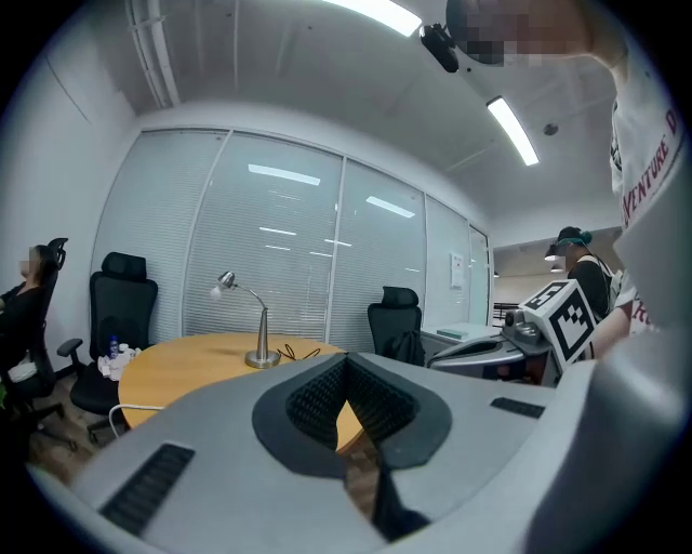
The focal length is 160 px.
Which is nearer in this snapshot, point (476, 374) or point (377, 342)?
point (476, 374)

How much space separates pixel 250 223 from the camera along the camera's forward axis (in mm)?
1063

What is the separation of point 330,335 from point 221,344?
766mm

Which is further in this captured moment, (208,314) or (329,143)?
(329,143)

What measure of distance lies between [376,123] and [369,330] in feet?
8.043

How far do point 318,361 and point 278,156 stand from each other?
160.8 cm

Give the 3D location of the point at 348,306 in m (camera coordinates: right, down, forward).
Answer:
(0.032, 0.263, 1.310)

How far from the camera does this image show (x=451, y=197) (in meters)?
2.082

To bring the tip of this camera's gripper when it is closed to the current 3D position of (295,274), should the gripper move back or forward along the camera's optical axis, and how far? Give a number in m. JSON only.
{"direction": "forward", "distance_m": 1.063}

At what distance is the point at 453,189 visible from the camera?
214.2 cm

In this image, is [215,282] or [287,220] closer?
[215,282]

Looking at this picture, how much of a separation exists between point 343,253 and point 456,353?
1.193 meters

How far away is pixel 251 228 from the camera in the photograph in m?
1.064

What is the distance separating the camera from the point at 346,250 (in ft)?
4.386

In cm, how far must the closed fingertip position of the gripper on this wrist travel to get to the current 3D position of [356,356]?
0.8

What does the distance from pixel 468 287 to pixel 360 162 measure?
2.228 m

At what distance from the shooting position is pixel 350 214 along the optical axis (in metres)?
1.378

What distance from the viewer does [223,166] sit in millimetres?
979

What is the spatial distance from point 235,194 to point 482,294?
11.804 ft

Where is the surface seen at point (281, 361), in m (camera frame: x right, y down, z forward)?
(-0.284, 0.395, 0.657)

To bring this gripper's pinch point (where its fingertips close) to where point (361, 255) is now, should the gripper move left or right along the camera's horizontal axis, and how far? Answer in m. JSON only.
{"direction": "right", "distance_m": 0.138}

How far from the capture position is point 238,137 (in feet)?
3.347

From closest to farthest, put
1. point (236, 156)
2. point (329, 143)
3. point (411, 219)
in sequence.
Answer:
1. point (236, 156)
2. point (329, 143)
3. point (411, 219)

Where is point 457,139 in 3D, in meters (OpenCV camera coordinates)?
(1.699, -2.040, 1.723)

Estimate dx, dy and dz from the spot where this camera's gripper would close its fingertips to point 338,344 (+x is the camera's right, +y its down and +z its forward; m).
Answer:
(-0.055, 0.514, 1.145)

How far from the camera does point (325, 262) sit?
126.8 cm

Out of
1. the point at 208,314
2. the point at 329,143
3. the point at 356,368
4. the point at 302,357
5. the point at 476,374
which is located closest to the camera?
the point at 356,368
